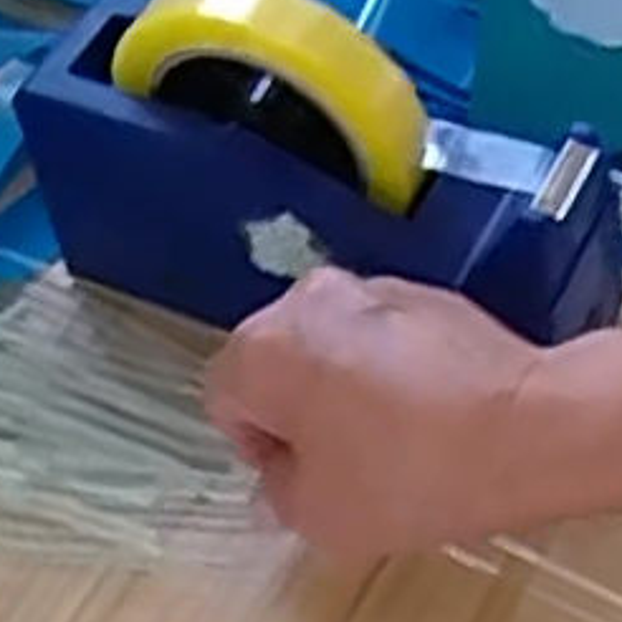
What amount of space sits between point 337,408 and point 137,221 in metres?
0.163

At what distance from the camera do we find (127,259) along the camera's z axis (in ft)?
1.830

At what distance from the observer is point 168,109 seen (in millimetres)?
500

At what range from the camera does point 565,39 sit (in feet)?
2.157

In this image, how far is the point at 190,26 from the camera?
18.59 inches

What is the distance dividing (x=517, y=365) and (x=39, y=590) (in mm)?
202

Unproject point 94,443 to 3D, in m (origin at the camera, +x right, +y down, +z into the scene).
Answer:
(-0.075, 0.046, 0.534)

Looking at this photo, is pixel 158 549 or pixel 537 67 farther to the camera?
pixel 537 67

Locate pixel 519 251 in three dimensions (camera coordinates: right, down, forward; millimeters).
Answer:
(63, -18, 459)

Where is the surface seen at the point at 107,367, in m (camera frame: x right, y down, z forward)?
(-0.074, 0.021, 0.555)

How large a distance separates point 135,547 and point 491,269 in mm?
151

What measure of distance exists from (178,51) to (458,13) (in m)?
0.241

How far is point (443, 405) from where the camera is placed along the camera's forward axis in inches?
15.12

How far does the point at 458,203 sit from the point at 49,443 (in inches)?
6.61

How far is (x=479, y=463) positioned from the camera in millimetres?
377

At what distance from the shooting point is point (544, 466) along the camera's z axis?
14.44 inches

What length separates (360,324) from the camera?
0.407m

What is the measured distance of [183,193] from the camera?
1.683 ft

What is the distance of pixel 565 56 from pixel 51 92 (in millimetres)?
244
